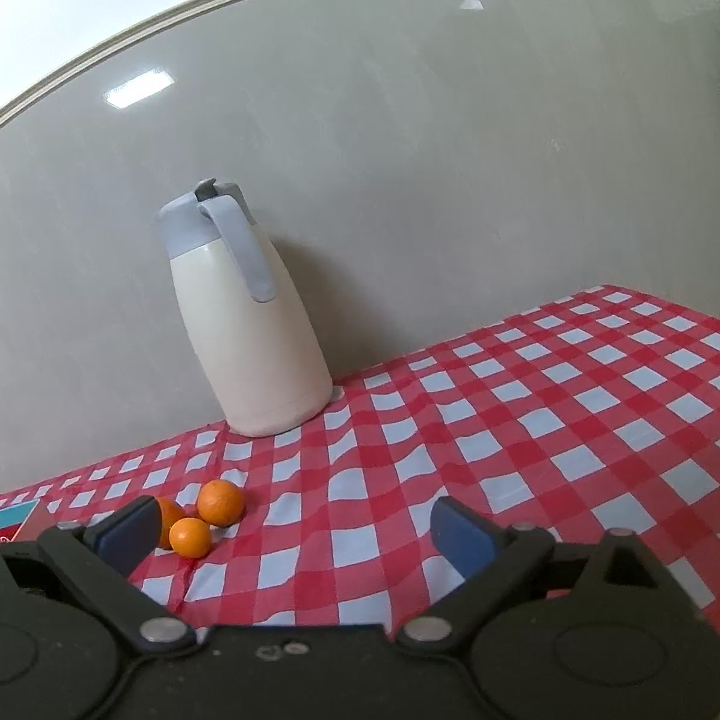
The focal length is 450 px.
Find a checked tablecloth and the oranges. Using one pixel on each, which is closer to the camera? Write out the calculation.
Checked tablecloth: at (580, 421), depth ≈ 29.6 cm
Oranges: at (222, 502), depth ≈ 34.4 cm
Comparison: 29.6 < 34.4
Answer: checked tablecloth
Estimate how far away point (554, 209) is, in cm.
50.7
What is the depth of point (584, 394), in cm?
32.2
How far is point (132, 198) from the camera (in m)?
0.516
